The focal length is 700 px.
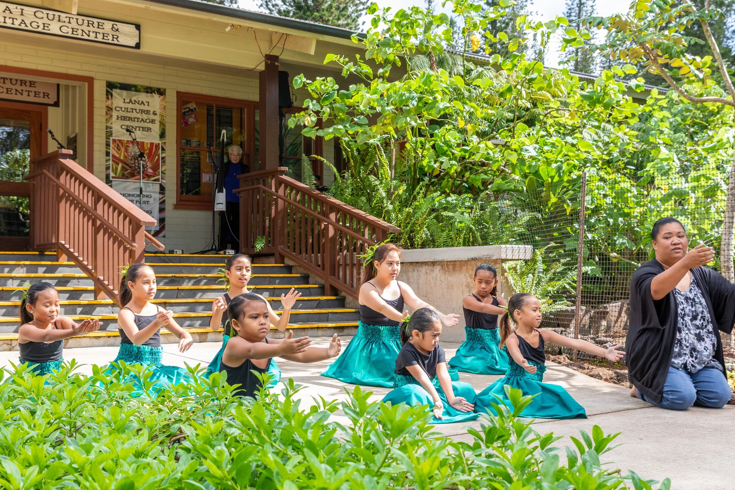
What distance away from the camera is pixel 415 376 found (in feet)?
14.5

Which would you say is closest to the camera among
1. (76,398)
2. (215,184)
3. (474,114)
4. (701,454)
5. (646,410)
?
(76,398)

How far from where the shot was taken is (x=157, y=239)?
12.2m

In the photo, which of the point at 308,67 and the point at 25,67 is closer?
the point at 25,67

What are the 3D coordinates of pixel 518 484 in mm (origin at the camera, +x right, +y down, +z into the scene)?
(311, 496, 1459)

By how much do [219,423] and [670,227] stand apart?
3854 mm

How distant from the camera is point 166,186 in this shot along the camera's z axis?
12.1m

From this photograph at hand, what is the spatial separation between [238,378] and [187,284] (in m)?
6.02

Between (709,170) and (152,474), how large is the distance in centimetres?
892

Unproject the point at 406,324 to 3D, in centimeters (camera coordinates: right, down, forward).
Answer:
(28, 58, 514)

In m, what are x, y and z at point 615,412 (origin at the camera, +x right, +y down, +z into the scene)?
(1.70, 1.14, 4.83)

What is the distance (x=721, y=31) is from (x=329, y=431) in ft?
110

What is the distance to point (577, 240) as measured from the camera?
8.73 m

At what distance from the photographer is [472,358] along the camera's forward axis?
6673 millimetres

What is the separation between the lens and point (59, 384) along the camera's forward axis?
9.08 ft

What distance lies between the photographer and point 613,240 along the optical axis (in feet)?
29.7

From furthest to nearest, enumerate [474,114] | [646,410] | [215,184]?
[215,184] > [474,114] > [646,410]

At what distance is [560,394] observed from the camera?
467 centimetres

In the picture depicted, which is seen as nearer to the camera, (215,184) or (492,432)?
(492,432)

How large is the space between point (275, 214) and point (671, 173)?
552cm

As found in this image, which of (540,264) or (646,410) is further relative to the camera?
(540,264)

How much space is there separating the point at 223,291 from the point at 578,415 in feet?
19.3

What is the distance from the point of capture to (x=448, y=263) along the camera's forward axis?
29.0 ft
